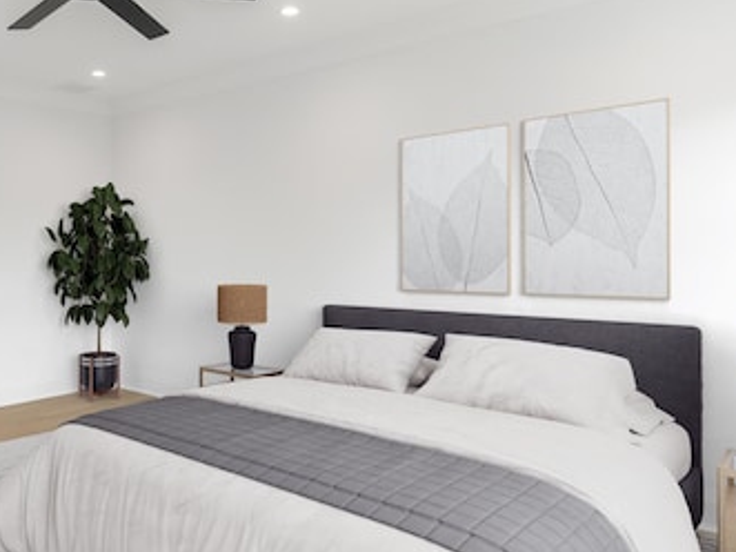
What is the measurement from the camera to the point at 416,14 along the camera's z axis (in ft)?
12.8

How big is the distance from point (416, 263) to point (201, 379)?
182 cm

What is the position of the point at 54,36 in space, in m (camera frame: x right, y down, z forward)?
(-2.01, -1.55, 3.84)

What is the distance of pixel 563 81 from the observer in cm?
361

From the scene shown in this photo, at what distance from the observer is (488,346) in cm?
335

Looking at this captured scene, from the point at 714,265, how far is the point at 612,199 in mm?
525

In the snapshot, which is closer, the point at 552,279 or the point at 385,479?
the point at 385,479

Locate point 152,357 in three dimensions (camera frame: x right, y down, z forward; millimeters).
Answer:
(-1904, 716, 5397)

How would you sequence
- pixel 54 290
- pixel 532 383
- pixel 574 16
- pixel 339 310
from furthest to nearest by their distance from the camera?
1. pixel 54 290
2. pixel 339 310
3. pixel 574 16
4. pixel 532 383

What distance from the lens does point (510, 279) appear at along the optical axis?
376 cm

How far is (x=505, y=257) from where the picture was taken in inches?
148

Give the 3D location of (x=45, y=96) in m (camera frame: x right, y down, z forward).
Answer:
(-2.74, -1.53, 5.06)

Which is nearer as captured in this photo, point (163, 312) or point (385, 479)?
point (385, 479)

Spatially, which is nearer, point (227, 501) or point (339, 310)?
point (227, 501)

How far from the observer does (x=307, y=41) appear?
4267 mm

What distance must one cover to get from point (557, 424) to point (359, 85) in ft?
8.11

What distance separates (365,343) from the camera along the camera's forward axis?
367 cm

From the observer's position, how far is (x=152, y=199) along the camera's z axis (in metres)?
5.37

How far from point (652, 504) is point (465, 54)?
2.60 m

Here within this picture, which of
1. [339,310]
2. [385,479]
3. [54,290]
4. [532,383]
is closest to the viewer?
[385,479]

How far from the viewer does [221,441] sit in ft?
7.57

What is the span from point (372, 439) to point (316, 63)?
2874mm

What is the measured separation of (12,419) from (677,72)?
15.4ft
